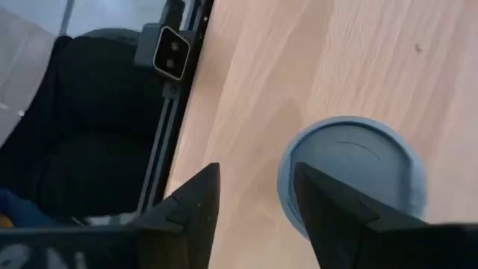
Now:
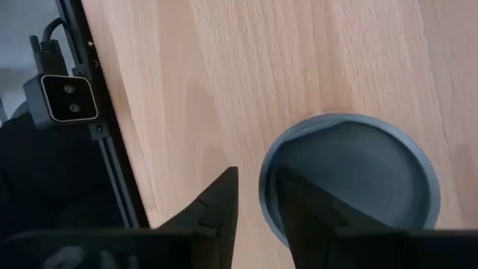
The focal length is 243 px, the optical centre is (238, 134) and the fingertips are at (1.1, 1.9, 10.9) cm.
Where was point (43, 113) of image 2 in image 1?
[148, 56]
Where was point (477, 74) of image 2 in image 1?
out of view
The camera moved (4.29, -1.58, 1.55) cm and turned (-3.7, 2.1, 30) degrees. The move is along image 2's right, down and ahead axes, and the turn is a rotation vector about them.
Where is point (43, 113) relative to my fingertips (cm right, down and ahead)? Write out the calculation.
In image 1: (148, 56)
Lens distortion: small
Without the rotation = (148, 56) rotated by (3.7, -2.1, -30) degrees = (104, 98)
Parallax in x = 104 - 43 = 61 px
Pixels from centre = 104 - 238 = -134 px
Depth = (focal length × move right - pixels from centre × move ahead) / parallax = (243 × 4.29 - (-134) × 1.55) / 61 = (1042.47 - (-207.7)) / 61 = 1250.17 / 61 = 20.5 cm
Right of the camera ≈ -16.7 cm
Down from the camera ≈ -1.8 cm
From the fingertips = (right, down, depth) - fingertips = (-16.7, -1.8, 20.5) - (1.1, 1.9, 10.9) = (-17.8, -3.7, 9.6) cm
Between the fingers? no
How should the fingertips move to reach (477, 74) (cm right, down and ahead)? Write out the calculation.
In image 1: out of view, so can't triangulate
Depth ≈ 15.3 cm
Right of the camera ≈ 15.2 cm
Down from the camera ≈ -3.8 cm
From the fingertips = (right, down, depth) - fingertips = (15.2, -3.8, 15.3) - (1.1, 1.9, 10.9) = (14.1, -5.7, 4.4) cm
Between the fingers? no
